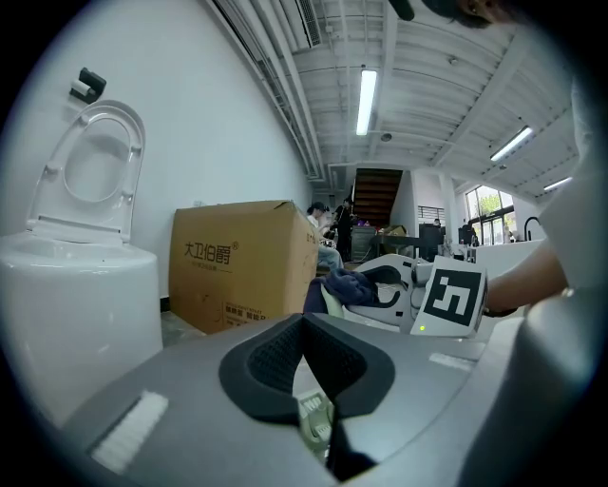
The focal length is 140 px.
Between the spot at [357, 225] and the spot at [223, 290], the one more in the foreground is the spot at [223, 290].
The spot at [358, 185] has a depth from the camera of 374 cm.
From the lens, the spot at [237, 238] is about 54 cm away.
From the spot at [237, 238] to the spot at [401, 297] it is 55 cm.
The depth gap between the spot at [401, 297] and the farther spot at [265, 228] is 35 cm.
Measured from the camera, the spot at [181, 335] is 50 cm away.
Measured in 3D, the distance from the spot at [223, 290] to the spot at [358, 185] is 414 cm.
